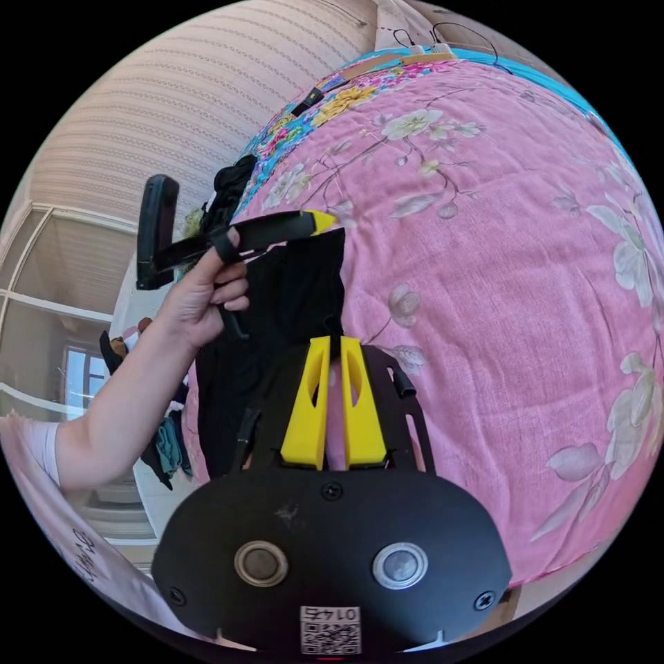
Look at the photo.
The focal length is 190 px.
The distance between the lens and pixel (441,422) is 119 millimetres.
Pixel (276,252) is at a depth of 288 millimetres.
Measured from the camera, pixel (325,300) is 211 millimetres away.
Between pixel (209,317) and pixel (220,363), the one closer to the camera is pixel (209,317).
